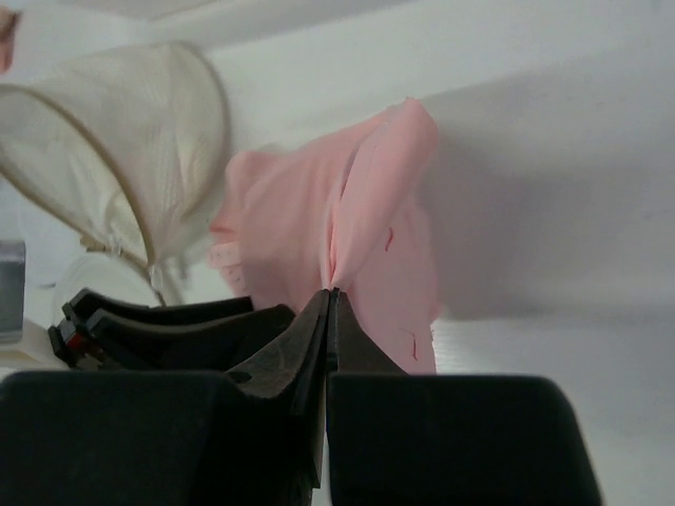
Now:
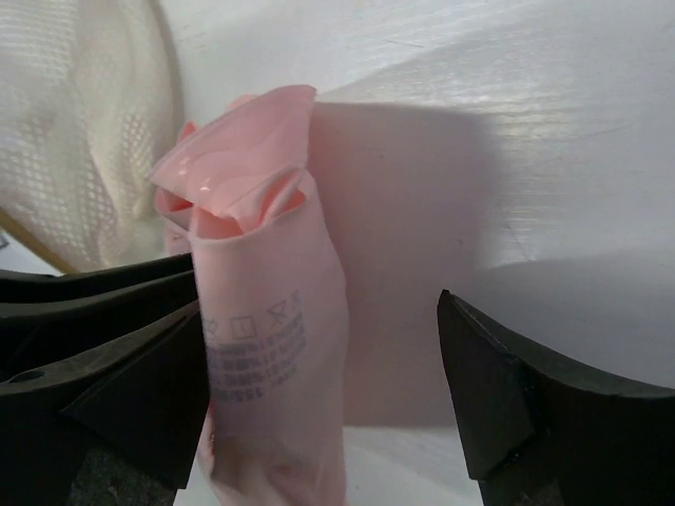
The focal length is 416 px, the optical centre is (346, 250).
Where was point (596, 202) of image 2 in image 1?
[493, 150]
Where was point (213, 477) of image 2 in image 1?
moved
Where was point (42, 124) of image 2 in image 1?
[153, 131]
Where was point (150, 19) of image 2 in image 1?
[208, 77]
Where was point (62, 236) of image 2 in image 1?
[153, 210]
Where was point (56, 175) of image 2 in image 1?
[157, 165]
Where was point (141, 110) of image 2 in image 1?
[207, 130]
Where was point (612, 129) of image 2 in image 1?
[495, 118]
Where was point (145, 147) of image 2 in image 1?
[205, 155]
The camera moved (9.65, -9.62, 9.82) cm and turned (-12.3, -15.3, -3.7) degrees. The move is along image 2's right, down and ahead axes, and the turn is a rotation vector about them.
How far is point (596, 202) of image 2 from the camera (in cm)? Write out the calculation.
Match in image 1: (493, 150)
Lens distortion: small
Without the rotation = (493, 150) rotated by (12.3, 15.3, 3.7) degrees = (667, 40)
Parallax in y = 40 - 202 = -162 px
Pixels from centre = 40 - 250 = -210 px
Depth = (focal length * move down - pixels from centre * move ahead) / parallax = (416 * (-9.62) - (-210) * 9.82) / (-162) = (-4001.92 - (-2062.2)) / (-162) = -1939.72 / (-162) = 12.0 cm
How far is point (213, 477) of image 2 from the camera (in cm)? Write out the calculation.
Match in image 1: it moved, so can't triangulate
Depth ~ 11.5 cm
